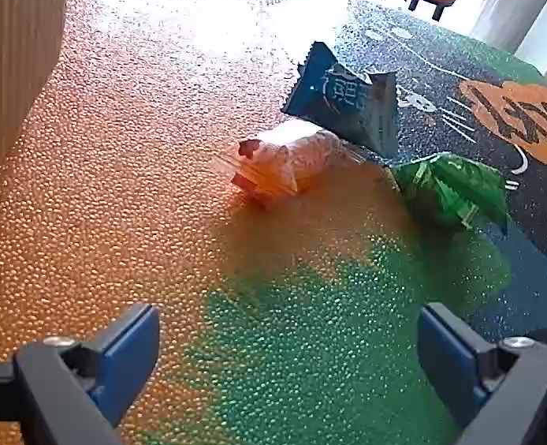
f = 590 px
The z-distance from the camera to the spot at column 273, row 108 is twenty-nine centimetres.
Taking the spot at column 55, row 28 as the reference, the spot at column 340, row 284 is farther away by three centimetres.
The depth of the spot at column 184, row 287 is nineteen centimetres.
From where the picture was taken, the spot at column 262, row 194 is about twenty-three centimetres away.
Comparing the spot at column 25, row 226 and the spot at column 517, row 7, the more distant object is the spot at column 517, row 7.
